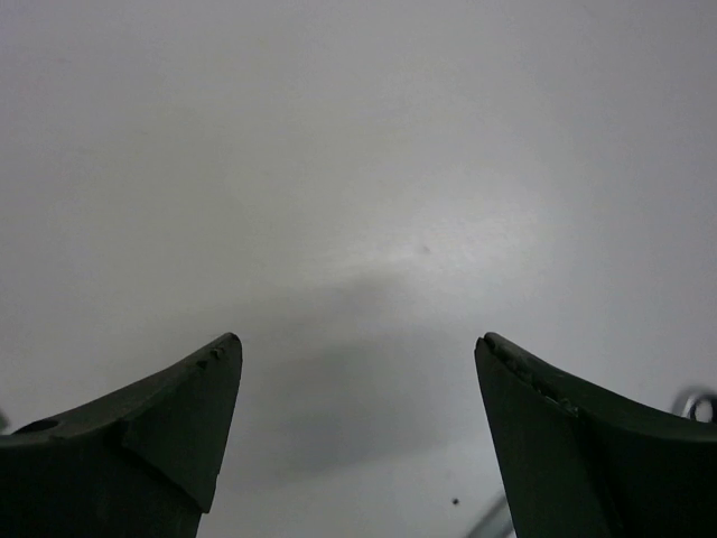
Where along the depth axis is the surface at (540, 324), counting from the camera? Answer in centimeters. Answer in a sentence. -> That's 28.5 cm.
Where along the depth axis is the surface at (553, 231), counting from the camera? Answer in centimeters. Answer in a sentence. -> That's 28.6 cm.
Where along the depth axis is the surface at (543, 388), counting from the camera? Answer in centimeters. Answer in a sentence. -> That's 9.4 cm.
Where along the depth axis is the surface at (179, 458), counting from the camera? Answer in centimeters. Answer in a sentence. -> That's 9.7 cm.
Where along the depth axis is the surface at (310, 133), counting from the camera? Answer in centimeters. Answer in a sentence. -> That's 28.8 cm.
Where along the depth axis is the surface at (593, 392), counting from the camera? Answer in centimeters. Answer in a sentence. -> That's 9.1 cm.
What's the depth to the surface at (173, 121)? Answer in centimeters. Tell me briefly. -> Close to 28.9 cm.
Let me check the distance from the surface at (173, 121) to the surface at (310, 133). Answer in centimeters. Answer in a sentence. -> I get 9.2 cm.
